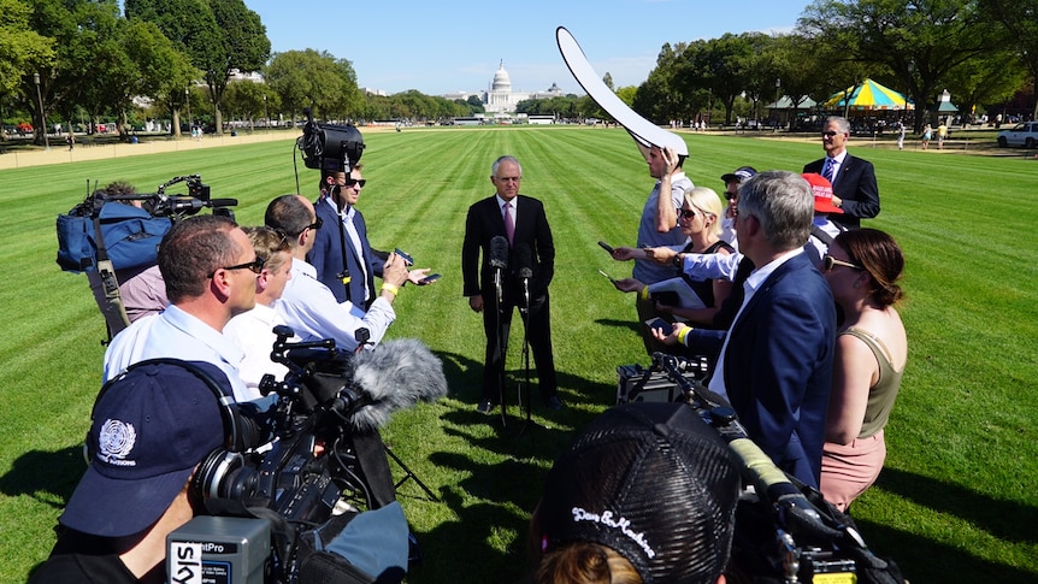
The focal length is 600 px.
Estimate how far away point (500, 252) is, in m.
5.16
